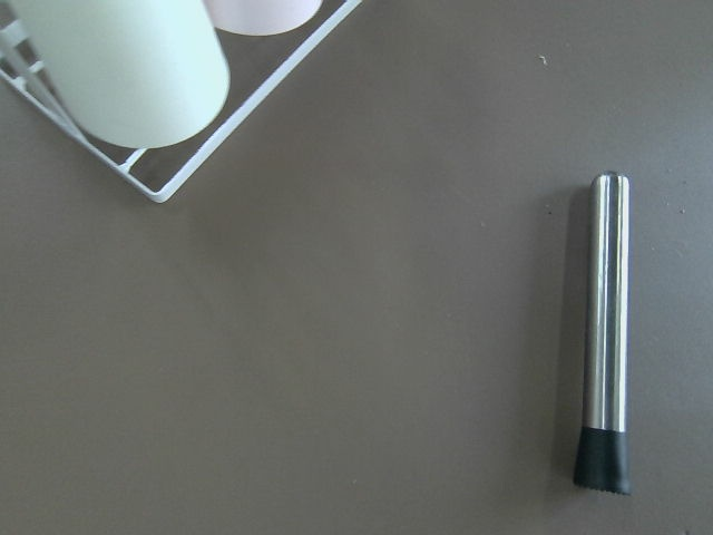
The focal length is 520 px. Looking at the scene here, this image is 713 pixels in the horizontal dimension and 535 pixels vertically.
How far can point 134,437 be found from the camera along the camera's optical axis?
0.935 feet

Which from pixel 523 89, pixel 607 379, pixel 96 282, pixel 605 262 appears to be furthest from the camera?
pixel 523 89

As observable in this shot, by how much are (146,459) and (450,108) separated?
292 millimetres

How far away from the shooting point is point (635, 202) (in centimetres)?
37.4

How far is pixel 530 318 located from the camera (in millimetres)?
341

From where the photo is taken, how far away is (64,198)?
30.3 cm

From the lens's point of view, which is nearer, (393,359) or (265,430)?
(265,430)

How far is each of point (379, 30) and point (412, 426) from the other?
0.267 metres

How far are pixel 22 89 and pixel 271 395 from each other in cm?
23.5

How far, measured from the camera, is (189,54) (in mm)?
207

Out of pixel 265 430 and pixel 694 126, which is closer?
pixel 265 430

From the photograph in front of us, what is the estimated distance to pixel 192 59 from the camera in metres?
0.209

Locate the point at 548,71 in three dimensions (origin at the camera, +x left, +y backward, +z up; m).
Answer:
(-0.141, -0.382, 0.146)

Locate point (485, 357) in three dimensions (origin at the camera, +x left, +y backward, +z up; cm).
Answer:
(-8.2, -33.0, -5.5)

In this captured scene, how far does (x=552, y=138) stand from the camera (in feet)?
1.218

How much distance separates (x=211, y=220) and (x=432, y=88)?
17.7 cm

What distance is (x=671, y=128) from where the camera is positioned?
1.287 ft

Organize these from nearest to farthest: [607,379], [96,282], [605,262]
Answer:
[96,282], [607,379], [605,262]

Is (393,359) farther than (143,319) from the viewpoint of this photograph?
Yes

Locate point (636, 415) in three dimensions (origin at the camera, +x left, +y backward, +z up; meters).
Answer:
(-0.184, -0.341, -0.096)

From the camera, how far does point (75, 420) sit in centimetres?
28.1

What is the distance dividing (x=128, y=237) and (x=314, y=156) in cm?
12.4
